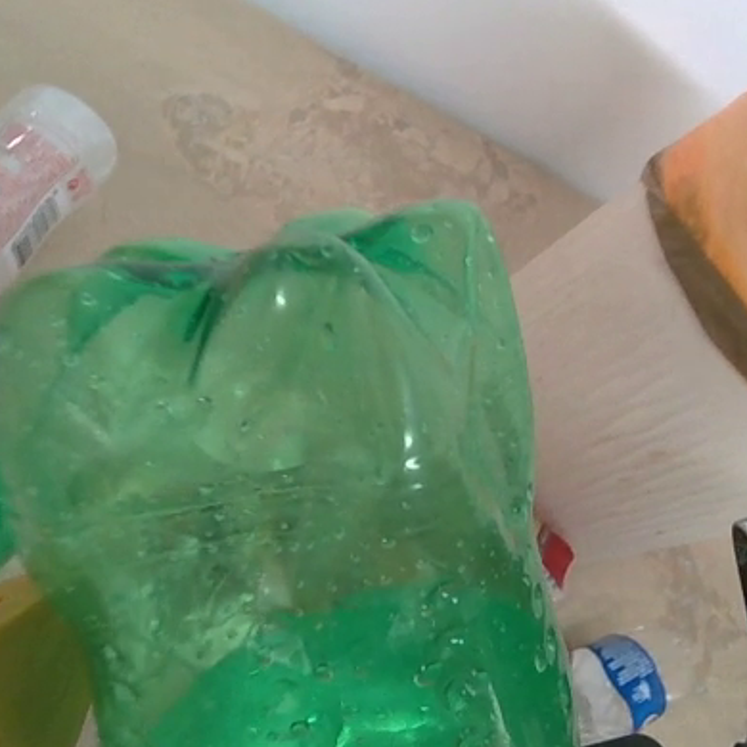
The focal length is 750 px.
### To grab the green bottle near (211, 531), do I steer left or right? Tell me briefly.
The green bottle near (211, 531)? left.

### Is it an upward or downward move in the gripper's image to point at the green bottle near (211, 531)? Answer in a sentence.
Nudge it up.

